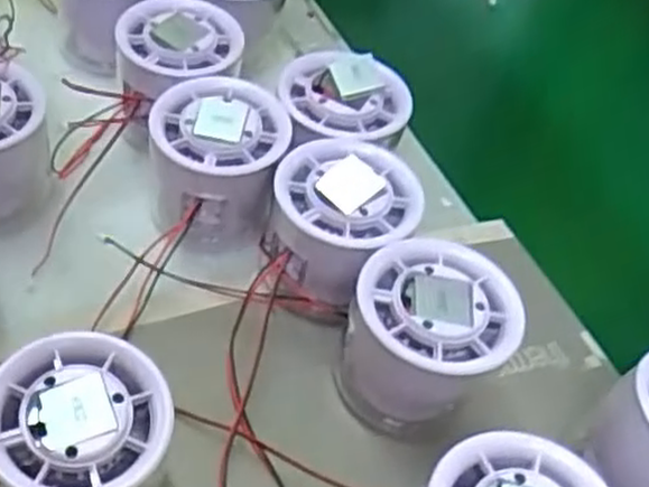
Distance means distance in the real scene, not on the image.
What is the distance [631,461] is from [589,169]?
0.635m

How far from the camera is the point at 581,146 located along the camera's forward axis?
87.9cm

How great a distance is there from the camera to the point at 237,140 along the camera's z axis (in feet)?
1.135

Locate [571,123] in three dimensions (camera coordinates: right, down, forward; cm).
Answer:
(23.3, -11.5, 86.1)

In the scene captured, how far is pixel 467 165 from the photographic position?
3.000 ft

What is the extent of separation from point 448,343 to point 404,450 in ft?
0.172

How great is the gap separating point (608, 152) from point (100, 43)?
1.963 feet

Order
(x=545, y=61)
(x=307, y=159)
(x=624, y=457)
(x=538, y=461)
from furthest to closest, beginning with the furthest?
(x=545, y=61)
(x=307, y=159)
(x=624, y=457)
(x=538, y=461)

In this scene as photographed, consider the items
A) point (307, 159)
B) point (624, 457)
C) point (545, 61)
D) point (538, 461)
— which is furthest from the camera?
point (545, 61)

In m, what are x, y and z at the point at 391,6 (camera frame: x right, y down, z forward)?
(0.046, -0.169, 0.621)

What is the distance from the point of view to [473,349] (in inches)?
11.79

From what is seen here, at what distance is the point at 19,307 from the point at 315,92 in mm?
157

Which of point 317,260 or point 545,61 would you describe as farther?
point 545,61

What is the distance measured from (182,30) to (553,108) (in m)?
0.544

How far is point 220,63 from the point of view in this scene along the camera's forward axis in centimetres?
37.6

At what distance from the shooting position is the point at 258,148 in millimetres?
349

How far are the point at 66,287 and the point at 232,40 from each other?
0.134 metres

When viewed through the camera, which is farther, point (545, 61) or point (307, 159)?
point (545, 61)

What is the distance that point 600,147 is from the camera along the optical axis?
0.878 metres

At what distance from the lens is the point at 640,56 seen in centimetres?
79.1

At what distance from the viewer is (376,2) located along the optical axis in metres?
0.623

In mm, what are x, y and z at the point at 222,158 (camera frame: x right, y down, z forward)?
(-41, -34, 340)

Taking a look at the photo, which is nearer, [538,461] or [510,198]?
[538,461]
